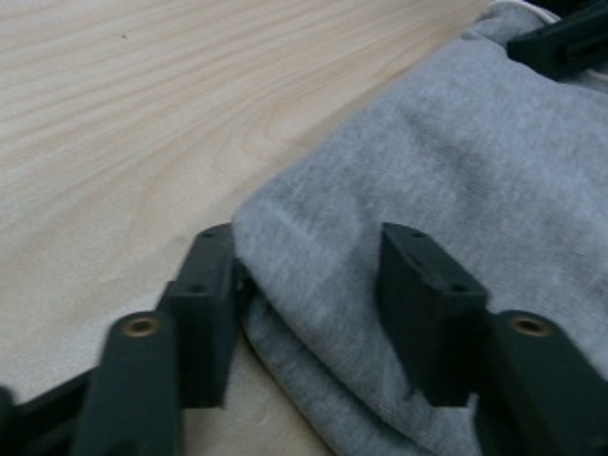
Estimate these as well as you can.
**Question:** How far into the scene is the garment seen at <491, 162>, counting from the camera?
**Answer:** That's 0.140m.

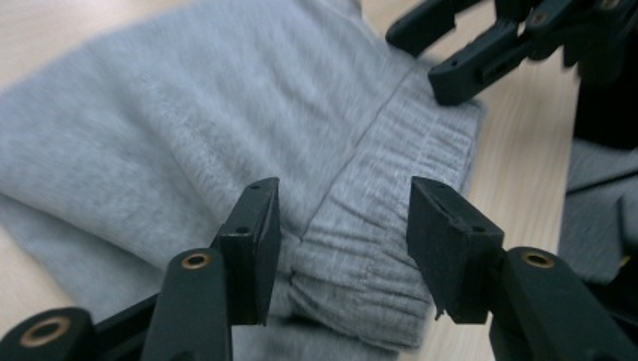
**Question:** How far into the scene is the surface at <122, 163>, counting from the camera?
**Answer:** That's 0.115m.

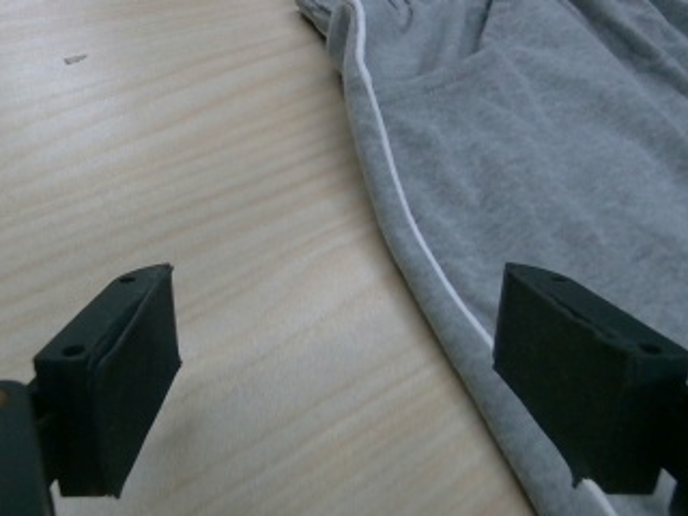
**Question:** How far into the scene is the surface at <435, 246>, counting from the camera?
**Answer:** That's 0.167m.

